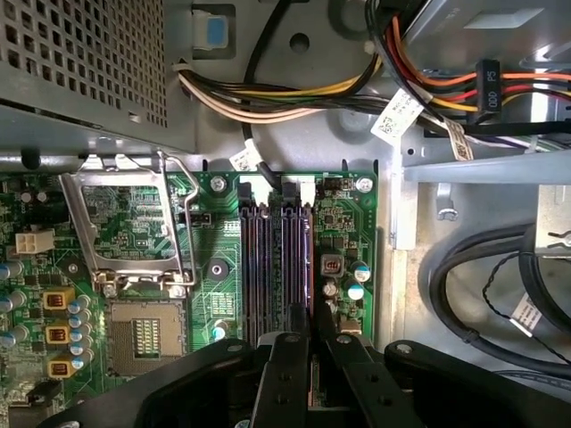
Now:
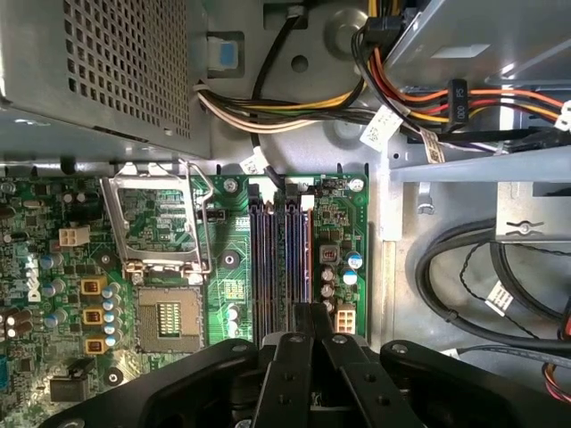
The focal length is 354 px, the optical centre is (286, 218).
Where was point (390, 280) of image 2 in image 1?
[400, 294]
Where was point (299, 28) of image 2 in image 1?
[299, 2]
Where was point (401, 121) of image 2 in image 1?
[421, 109]
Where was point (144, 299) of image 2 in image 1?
[117, 314]
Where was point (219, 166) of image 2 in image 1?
[205, 161]
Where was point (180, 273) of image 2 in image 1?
[159, 284]
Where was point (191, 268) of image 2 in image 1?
[172, 279]
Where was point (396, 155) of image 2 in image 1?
[411, 151]
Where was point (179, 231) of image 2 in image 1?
[159, 236]
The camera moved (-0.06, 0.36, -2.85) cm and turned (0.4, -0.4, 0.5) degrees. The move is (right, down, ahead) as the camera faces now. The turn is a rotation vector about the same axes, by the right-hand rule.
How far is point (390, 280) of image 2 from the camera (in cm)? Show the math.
Match in image 1: (400, 294)
Lens distortion: small
Corrected for the turn = (400, 294) rotated by (-0.4, 0.4, -0.5) degrees = (404, 296)
Parallax in y = 296 - 280 = 16 px
Pixels from centre = 296 - 218 = 78 px
Depth = (focal length * move down - pixels from centre * move ahead) / parallax = (354 * 0.36 - 78 * (-2.85)) / 16 = (127.44 - (-222.3)) / 16 = 349.74 / 16 = 21.9 cm
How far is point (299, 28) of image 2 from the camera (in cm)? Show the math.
Match in image 1: (299, 2)
Lens distortion: small
Corrected for the turn = (299, 2) rotated by (-0.4, 0.4, -0.5) degrees = (300, 5)
Parallax in y = 5 - 28 = -23 px
Pixels from centre = 5 - 218 = -213 px
Depth = (focal length * move down - pixels from centre * move ahead) / parallax = (354 * 0.36 - (-213) * (-2.85)) / (-23) = (127.44 - 607.05) / (-23) = -479.61 / (-23) = 20.9 cm
